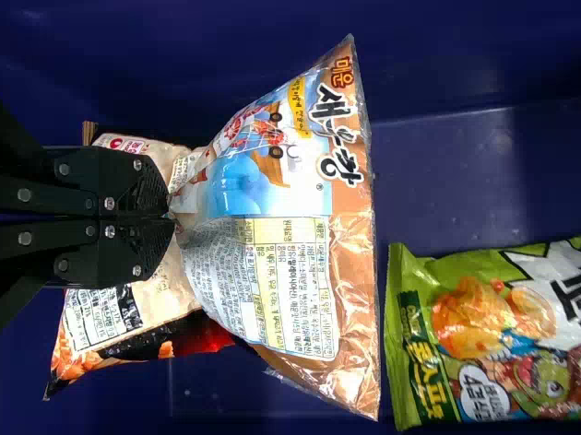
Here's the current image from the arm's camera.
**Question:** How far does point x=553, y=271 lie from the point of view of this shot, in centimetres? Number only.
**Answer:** 21.9

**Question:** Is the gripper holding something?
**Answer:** Yes, the gripper is holding a snack bag.

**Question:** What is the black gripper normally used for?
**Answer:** It is used for grasping and picking up objects.

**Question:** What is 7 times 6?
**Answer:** 7 times 6 is 42.

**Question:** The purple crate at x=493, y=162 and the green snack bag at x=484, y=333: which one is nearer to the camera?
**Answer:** green snack bag

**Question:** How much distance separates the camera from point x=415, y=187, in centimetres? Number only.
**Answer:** 26.5

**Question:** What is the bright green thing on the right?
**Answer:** It is a green snack bag with cartoon pictures on it.

